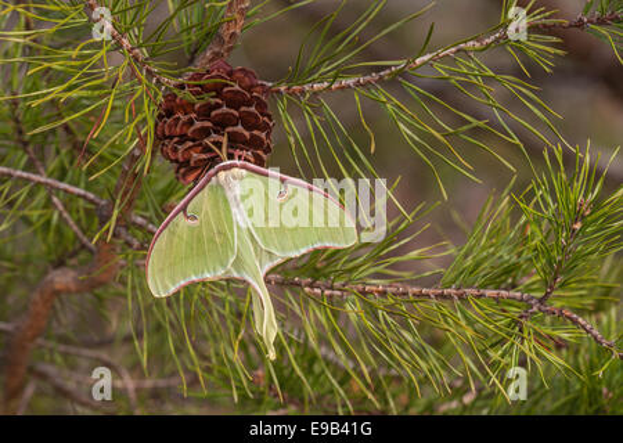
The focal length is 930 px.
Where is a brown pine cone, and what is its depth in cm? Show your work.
Location: (215, 121)
Endpoints: (162, 154), (266, 89)
Apparent size = sqrt((266 - 162)**2 + (154 - 89)**2) = 123 px
Physical size ~ 5.2 cm
Depth = focal length * physical size / apparent size = 930 * 5.2 / 123 = 39.3 cm
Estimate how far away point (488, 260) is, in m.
0.478
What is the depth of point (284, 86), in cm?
42.0
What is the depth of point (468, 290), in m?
0.454
